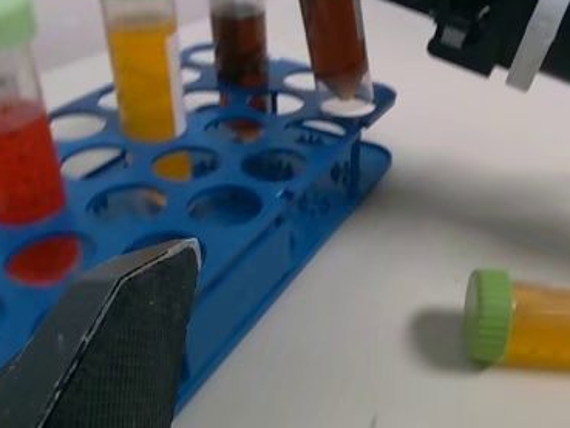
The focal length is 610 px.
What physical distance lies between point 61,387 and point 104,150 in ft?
0.718

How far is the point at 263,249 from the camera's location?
23.0 centimetres

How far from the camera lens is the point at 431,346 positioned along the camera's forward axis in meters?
0.228

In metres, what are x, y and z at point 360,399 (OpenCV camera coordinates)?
(0.026, 0.064, 0.210)

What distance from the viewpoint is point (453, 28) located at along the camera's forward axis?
0.741 feet

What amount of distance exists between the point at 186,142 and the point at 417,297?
0.119 meters

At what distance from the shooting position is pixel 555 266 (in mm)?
263

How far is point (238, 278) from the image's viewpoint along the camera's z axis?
0.723 ft

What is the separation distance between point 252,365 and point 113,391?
0.158 m

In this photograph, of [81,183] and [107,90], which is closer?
[81,183]

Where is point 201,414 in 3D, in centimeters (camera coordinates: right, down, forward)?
(-2.7, 6.7, 20.9)

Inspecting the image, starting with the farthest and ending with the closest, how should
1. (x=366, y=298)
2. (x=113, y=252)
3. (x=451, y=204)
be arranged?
1. (x=451, y=204)
2. (x=366, y=298)
3. (x=113, y=252)

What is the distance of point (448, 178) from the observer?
32.9 centimetres

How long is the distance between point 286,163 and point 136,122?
66mm

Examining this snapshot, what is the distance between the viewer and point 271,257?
237 millimetres

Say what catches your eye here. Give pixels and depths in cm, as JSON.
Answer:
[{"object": "brown tube", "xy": [237, 20], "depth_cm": 30.4}]

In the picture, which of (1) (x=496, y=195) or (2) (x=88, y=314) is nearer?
(2) (x=88, y=314)

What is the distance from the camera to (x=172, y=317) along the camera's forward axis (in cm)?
9.2
